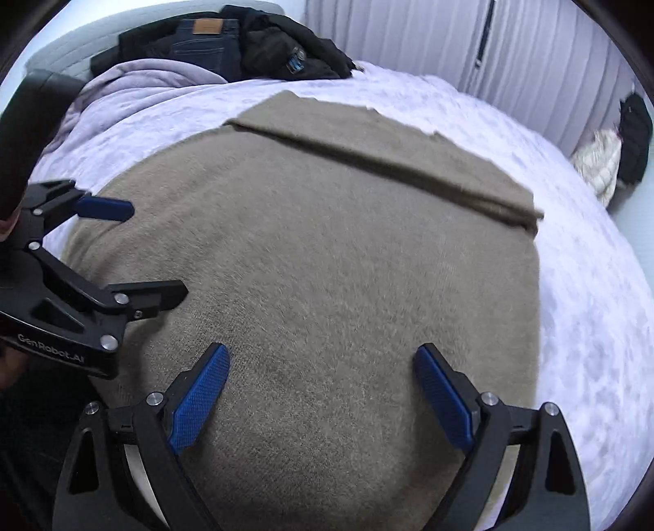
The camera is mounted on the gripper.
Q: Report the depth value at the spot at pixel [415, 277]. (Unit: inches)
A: 5.8 in
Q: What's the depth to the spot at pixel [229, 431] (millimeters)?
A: 92 mm
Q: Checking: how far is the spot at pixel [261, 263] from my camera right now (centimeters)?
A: 14.6 cm
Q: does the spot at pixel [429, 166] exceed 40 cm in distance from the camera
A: No
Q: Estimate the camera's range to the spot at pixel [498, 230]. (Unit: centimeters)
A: 18.7 cm
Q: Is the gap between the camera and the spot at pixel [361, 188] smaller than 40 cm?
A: Yes
